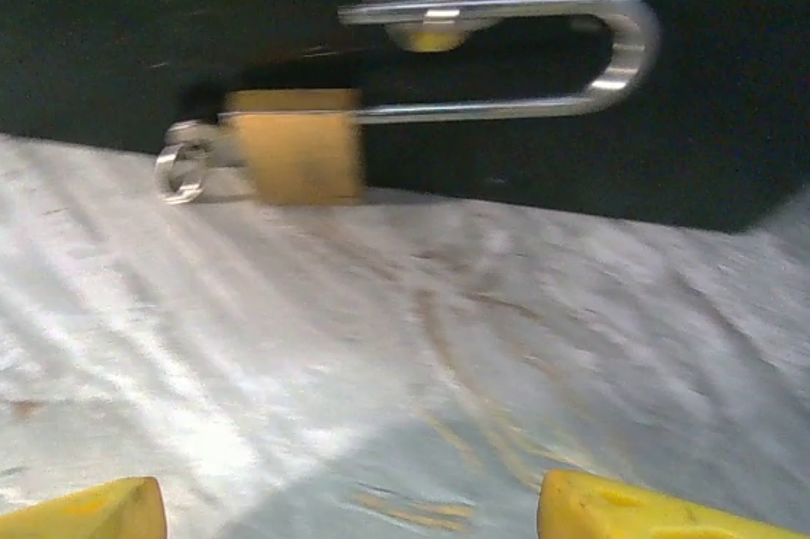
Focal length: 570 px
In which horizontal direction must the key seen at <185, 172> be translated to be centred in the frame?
Right
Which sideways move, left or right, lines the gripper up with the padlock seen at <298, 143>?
Left
